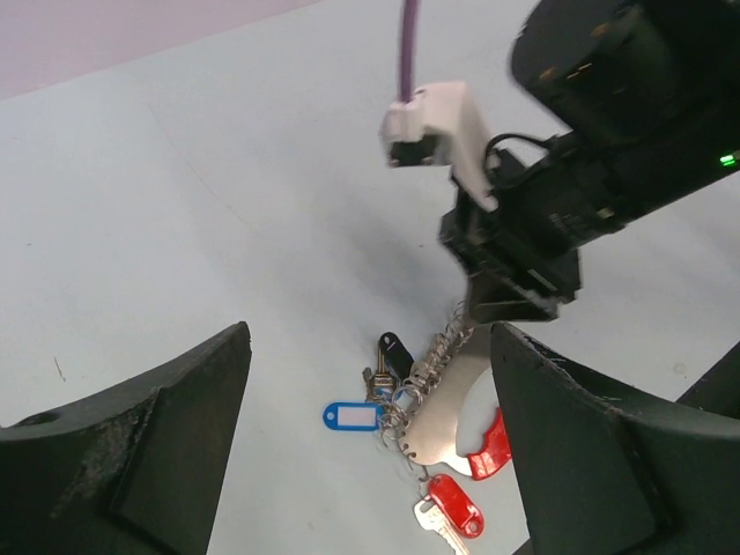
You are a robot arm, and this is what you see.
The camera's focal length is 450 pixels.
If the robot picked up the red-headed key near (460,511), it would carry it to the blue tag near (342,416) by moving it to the left in the frame.
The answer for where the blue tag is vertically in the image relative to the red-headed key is up.
